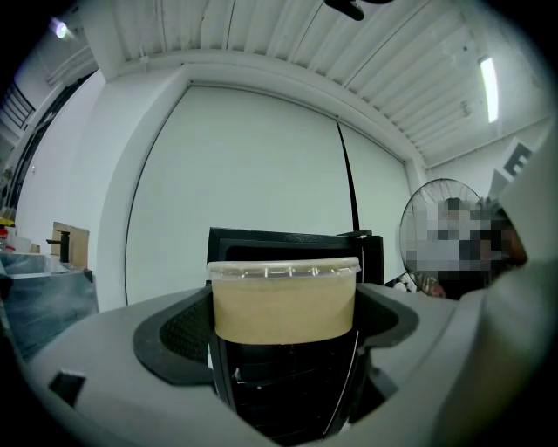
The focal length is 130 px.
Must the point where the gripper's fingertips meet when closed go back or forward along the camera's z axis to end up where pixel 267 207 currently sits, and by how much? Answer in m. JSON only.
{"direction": "forward", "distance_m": 0.765}

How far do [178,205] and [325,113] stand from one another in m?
1.792

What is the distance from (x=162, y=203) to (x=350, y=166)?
163.9cm

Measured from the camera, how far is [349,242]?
321 mm

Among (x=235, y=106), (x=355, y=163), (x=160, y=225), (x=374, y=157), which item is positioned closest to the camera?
(x=160, y=225)

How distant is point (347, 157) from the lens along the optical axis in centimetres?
123.3

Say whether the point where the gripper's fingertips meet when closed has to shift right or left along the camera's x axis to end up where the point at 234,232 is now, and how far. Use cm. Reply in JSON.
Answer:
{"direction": "left", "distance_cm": 9.8}

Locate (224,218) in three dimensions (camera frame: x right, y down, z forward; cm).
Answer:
(-35.1, -2.3, 78.0)

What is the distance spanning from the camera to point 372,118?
1.342 meters

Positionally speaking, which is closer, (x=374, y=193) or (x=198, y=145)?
(x=198, y=145)

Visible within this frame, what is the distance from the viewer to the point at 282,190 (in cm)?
92.8

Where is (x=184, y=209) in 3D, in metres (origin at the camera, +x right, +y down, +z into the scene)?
(-0.600, -0.078, 0.710)

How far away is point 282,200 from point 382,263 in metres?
0.733

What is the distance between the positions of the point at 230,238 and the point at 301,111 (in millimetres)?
1593

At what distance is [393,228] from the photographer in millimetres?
1295

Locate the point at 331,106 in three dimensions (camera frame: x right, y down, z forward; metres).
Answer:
(0.614, -1.410, 1.226)

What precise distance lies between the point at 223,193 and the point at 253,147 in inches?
17.33

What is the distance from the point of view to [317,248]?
29.2 centimetres

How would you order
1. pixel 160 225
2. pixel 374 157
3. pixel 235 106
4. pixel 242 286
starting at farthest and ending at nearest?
pixel 374 157 > pixel 235 106 > pixel 160 225 > pixel 242 286

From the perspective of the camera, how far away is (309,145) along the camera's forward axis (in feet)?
3.605

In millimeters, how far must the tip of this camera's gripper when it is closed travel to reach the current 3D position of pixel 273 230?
752

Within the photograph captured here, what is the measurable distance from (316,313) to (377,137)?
8.126ft

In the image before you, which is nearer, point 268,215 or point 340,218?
point 268,215

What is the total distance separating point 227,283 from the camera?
7.0 centimetres

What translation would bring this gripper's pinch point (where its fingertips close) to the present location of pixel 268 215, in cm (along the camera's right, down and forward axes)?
(-8.8, -10.2, 75.9)

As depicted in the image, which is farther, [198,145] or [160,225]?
[198,145]

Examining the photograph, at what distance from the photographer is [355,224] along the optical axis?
1085 millimetres
